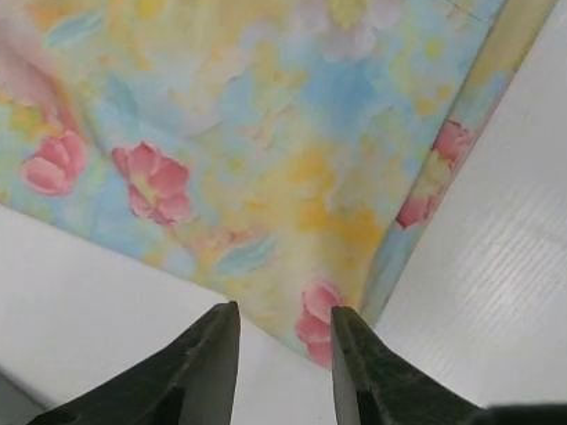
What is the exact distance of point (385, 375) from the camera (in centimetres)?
10.5

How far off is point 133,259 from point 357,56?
0.14 m

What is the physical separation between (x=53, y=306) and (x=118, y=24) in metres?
0.14

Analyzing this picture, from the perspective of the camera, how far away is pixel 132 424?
0.262ft

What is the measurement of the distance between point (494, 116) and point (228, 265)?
132mm

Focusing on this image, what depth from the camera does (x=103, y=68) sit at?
247mm

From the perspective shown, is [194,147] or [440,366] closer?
[440,366]

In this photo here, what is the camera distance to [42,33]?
0.820 ft

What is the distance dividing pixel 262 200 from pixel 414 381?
158mm

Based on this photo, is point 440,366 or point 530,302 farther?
point 530,302

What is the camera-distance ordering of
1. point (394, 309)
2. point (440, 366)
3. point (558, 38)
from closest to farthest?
point (440, 366) < point (558, 38) < point (394, 309)

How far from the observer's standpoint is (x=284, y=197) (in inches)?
9.45

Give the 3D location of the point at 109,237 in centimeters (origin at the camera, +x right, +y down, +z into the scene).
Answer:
(-8.3, 1.2, 26.3)

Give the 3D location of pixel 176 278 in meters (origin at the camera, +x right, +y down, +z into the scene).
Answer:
(-0.051, 0.032, 0.260)

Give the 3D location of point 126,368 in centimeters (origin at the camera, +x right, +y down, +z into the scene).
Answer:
(-2.8, 2.8, 9.6)

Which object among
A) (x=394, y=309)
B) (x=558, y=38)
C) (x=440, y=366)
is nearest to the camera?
(x=440, y=366)

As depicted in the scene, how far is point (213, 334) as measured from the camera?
0.14 m

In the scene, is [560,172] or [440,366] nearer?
[440,366]

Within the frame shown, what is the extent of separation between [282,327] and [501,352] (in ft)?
0.33

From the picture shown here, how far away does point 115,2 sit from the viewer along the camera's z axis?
0.24 metres

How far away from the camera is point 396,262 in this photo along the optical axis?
0.23 m

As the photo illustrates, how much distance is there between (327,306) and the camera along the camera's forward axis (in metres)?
0.24

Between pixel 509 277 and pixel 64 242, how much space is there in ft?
0.69
